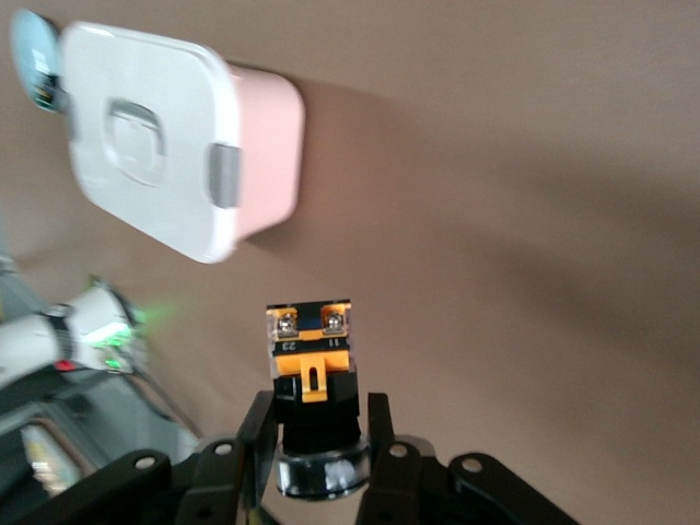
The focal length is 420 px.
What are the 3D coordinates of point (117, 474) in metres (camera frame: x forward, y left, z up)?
(0.106, 0.059, -0.053)

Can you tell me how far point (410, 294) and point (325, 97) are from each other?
266 mm

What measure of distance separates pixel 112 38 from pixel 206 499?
1.810 feet

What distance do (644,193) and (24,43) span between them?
1.143 m

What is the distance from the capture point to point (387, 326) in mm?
568

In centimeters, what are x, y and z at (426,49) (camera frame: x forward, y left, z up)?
(43.6, -7.6, 22.2)

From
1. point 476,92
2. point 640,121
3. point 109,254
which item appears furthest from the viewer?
point 109,254

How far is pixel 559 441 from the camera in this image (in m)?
0.476

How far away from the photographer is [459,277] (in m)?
0.488

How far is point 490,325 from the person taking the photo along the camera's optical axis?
48.4 cm

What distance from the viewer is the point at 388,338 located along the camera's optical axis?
1.879 feet

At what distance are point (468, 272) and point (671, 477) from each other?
0.283 meters

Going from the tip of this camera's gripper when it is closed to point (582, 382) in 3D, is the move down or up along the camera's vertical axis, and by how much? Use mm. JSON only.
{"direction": "down", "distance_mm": 64}

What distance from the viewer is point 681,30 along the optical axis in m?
0.324

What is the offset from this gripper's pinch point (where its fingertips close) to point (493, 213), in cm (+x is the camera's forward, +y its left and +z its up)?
(28.1, -15.9, 11.3)

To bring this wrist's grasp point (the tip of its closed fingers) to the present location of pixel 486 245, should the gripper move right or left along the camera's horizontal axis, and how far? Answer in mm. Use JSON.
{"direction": "right", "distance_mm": 156}

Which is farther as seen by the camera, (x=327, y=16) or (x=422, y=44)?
(x=327, y=16)

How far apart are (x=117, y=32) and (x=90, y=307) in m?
0.689

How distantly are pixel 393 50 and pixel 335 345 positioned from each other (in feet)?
1.341

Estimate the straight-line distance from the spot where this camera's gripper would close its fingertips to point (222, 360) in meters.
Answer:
0.709

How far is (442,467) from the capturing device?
117mm

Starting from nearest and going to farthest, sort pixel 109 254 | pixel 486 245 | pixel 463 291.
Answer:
pixel 486 245
pixel 463 291
pixel 109 254

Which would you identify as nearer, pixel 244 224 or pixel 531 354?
pixel 531 354

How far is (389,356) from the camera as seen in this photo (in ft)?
1.904

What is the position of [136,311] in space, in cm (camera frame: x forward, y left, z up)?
(96.4, 49.6, -10.7)

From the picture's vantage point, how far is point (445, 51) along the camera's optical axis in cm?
42.5

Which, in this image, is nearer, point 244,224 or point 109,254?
point 244,224
